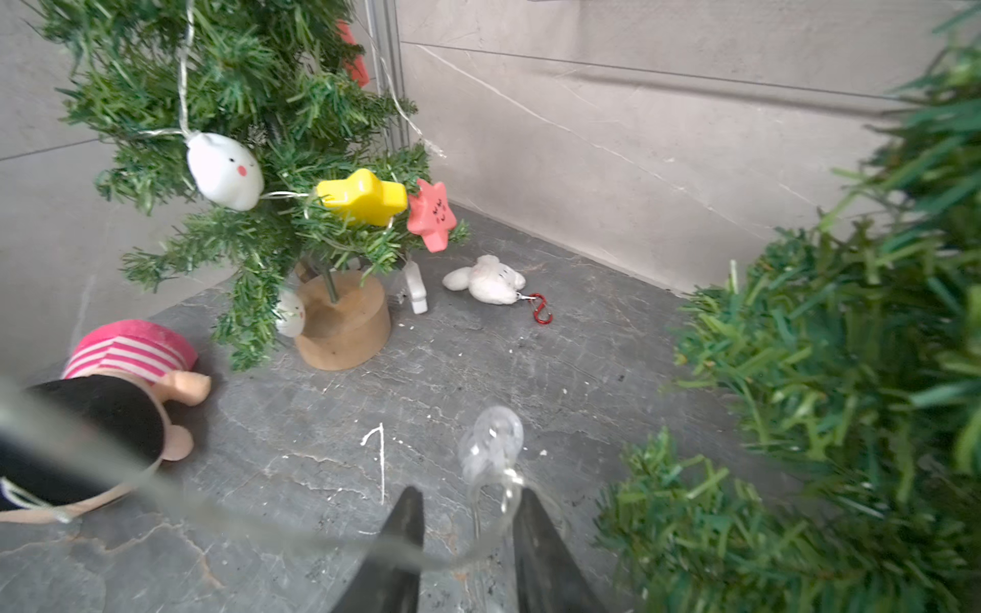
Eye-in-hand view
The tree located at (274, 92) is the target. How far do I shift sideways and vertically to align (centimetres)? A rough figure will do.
Left: 12cm, up: 10cm
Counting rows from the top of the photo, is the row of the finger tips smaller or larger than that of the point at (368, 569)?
Smaller
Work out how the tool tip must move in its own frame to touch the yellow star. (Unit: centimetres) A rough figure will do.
Left: 7cm, up: 5cm, forward: 16cm
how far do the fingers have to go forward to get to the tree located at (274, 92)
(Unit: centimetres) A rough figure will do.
17cm
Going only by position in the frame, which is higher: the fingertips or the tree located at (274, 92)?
The tree located at (274, 92)
